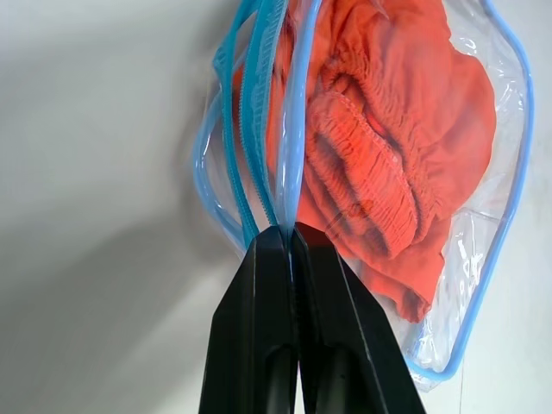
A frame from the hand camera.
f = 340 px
Which is farther from the spot the photo was taken from, the spot at pixel (366, 258) or the spot at pixel (67, 269)? Reply in plain English. Depth comparison of the spot at pixel (366, 258) and the spot at pixel (67, 269): the farther is the spot at pixel (366, 258).
The spot at pixel (364, 325) is how far from the spot at pixel (375, 211)? Reply in plain English. From the spot at pixel (375, 211) to the spot at pixel (364, 325) it is 80 millimeters.
How long would a straight line from the spot at pixel (366, 258) to the spot at pixel (348, 216) be? Reply in plain English. Measured point to point, the spot at pixel (366, 258) and the spot at pixel (348, 216) are 27 millimeters apart.
